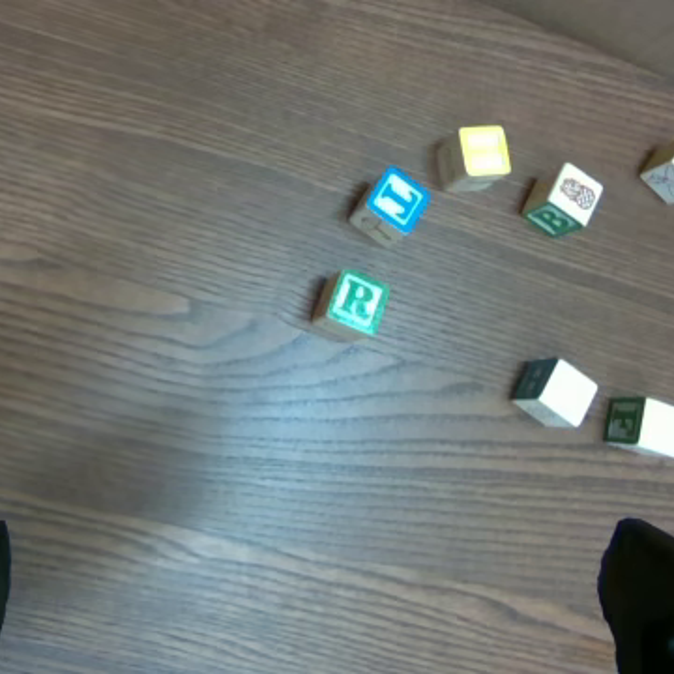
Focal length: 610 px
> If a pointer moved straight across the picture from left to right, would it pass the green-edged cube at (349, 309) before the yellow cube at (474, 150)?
yes
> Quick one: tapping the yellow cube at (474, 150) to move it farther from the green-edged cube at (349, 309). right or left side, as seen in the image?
left
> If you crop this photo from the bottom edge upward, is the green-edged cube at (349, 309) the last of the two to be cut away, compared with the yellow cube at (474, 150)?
no
